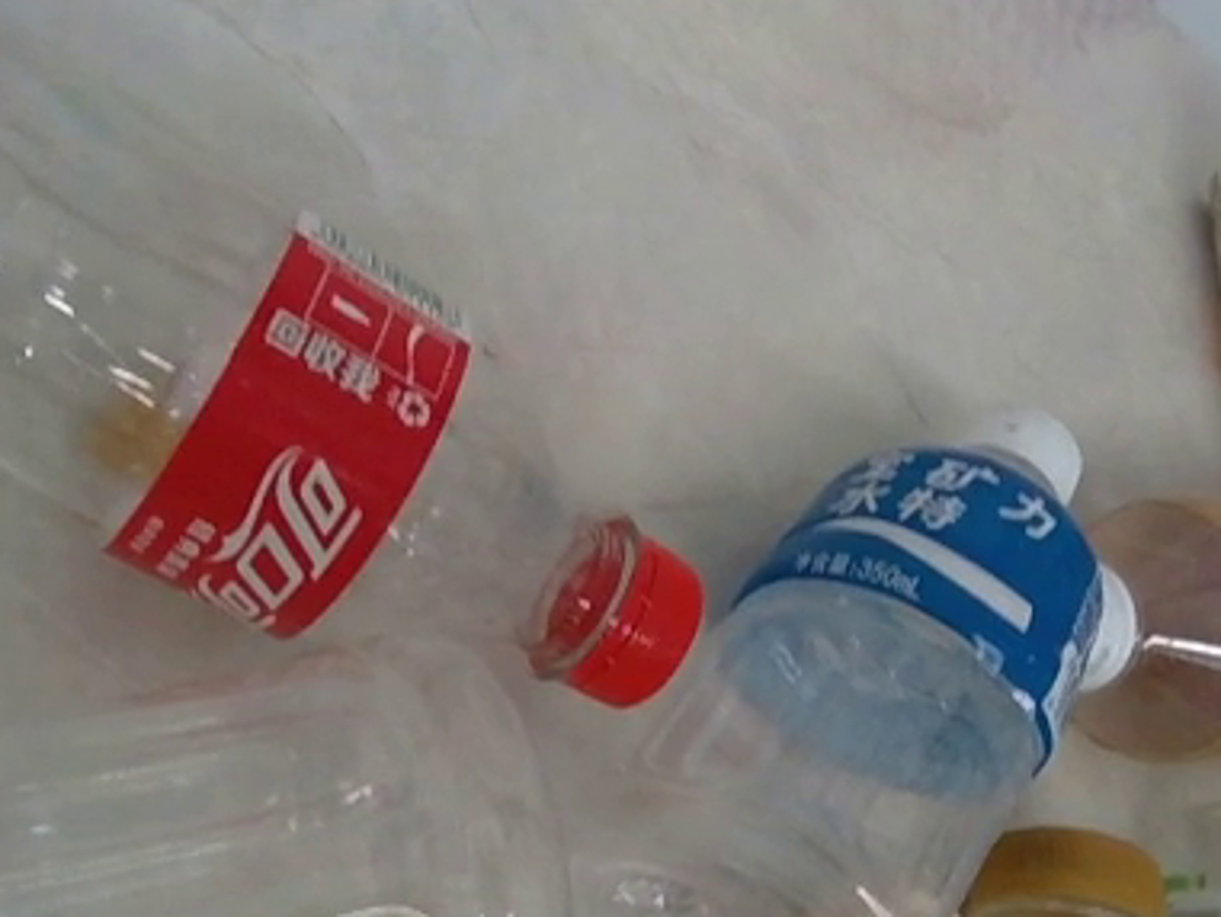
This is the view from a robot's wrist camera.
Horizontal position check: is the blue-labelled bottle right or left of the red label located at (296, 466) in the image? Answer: Right
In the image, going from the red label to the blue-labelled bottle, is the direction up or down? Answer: Down
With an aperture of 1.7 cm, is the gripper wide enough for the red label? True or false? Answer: False
